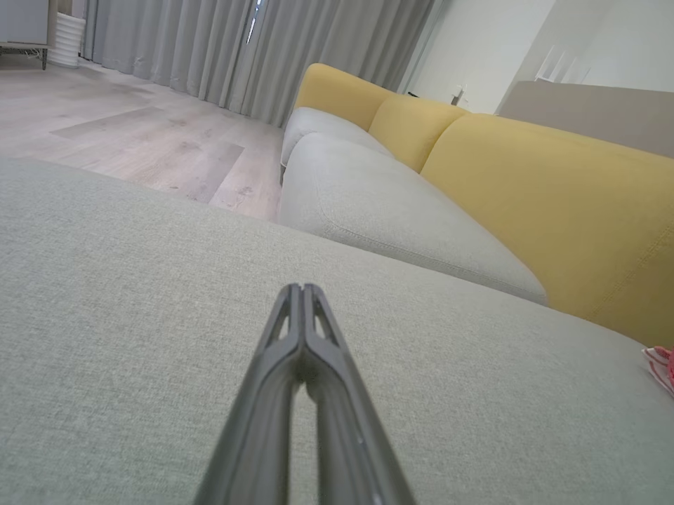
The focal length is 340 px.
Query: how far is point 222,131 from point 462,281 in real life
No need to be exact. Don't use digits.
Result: Eight feet.
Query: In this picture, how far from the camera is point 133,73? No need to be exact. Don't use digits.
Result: Ten feet.
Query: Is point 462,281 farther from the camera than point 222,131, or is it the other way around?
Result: Point 222,131.
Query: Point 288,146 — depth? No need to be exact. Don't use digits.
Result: Six feet.
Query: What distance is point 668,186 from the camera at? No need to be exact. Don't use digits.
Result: Two feet.
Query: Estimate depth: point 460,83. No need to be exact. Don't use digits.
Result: Seven feet.
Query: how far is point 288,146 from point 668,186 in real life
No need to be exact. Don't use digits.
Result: Five feet.
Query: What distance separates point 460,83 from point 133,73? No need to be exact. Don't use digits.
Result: Ten feet.
